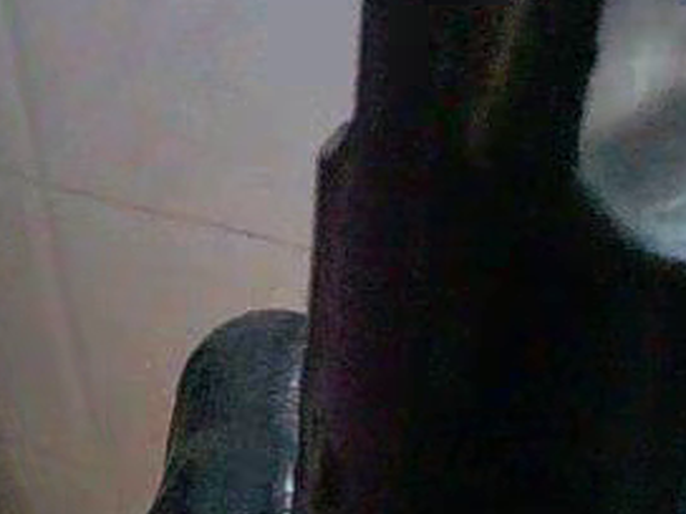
Operator: the depth at point <200, 391>?
Robot: Approximately 84 millimetres.
Operator: depth of point <31, 142>
Robot: Approximately 525 millimetres.
Operator: Tell me the distance from the viewpoint to point <210, 170>.
Robot: Approximately 491 millimetres.
Operator: From the camera's point of view, is point <79, 165> more than 1000 millimetres away?
Robot: No.
Operator: Is the gap between the camera and point <220, 200> smaller than 340 millimetres?
Robot: No.
Operator: what is distance of point <99, 144> to the camera
Robot: Approximately 509 millimetres.
Operator: Judging from the image, how far is point <21, 41> from point <200, 391>?
Robot: Approximately 439 millimetres.
